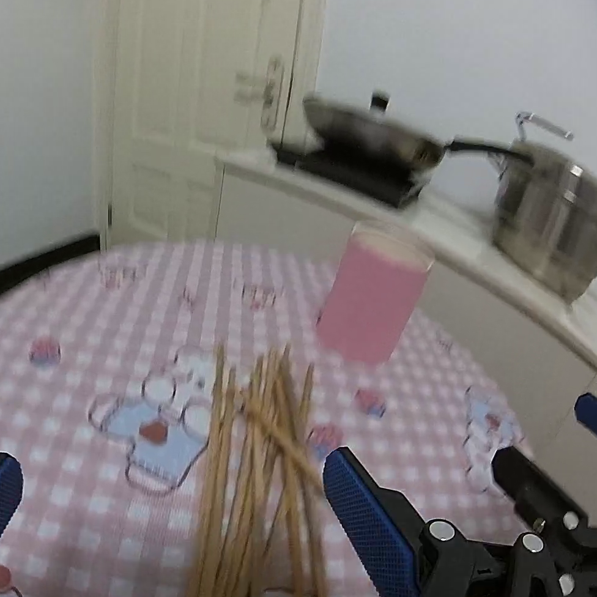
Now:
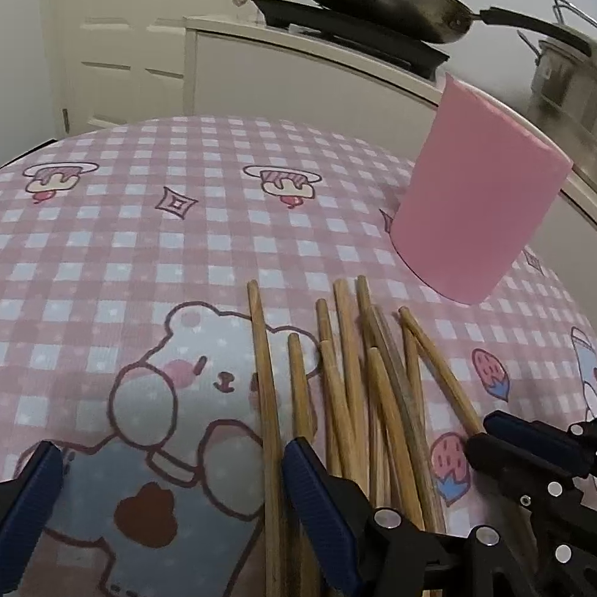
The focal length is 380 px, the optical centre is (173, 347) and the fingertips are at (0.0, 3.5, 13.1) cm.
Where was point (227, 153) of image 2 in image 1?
[226, 273]
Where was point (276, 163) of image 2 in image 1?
[255, 281]
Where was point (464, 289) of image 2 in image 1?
[359, 355]
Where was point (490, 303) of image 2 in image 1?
[385, 366]
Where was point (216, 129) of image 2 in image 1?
[222, 256]
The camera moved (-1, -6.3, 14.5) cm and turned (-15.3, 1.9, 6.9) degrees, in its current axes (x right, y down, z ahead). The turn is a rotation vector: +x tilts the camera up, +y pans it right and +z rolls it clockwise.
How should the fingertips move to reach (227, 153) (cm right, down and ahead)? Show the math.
Match in image 1: (226, 273)
Lens distortion: too large to triangulate
Depth by eye ≈ 24.2 cm
Right of the camera ≈ 3.8 cm
Down from the camera ≈ -13.7 cm
From the fingertips = (right, down, depth) - fingertips = (3.8, -13.7, 24.2) - (0.0, 3.5, 13.1) = (3.8, -17.2, 11.1) cm
Between the fingers? no
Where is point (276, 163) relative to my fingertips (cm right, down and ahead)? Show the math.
Match in image 1: (255, 281)
Lens distortion: too large to triangulate
Depth by eye ≈ 23.7 cm
Right of the camera ≈ 7.2 cm
Down from the camera ≈ -12.9 cm
From the fingertips = (right, down, depth) - fingertips = (7.2, -12.9, 23.7) - (0.0, 3.5, 13.1) = (7.2, -16.4, 10.6) cm
Between the fingers? no
